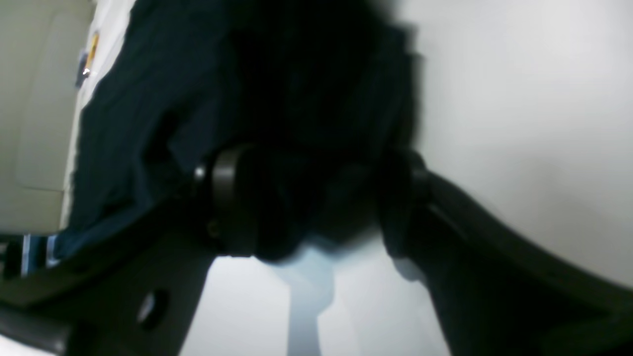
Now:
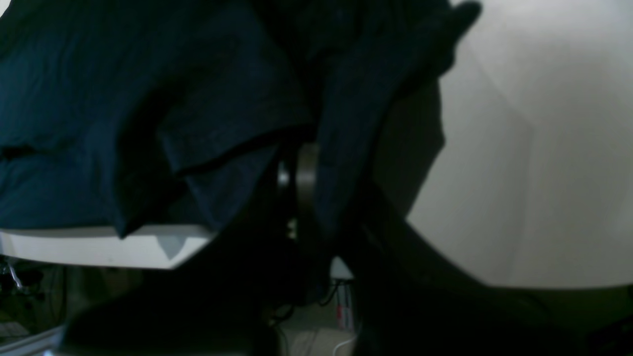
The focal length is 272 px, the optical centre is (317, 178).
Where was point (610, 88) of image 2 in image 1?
out of view
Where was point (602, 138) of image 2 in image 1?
out of view
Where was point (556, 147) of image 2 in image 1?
out of view
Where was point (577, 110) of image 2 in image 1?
out of view
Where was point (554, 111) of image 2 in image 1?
out of view
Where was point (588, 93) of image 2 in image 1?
out of view
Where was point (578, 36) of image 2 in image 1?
out of view
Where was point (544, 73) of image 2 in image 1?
out of view
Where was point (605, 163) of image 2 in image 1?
out of view
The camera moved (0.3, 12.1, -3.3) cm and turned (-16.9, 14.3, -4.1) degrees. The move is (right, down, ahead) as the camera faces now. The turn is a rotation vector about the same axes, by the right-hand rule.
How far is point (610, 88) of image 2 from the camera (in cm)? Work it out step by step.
Match in image 1: out of view, so can't triangulate
Depth by eye ≈ 10.2 cm
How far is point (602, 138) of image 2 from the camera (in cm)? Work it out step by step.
Match in image 1: out of view, so can't triangulate
Depth by eye ≈ 10.4 cm
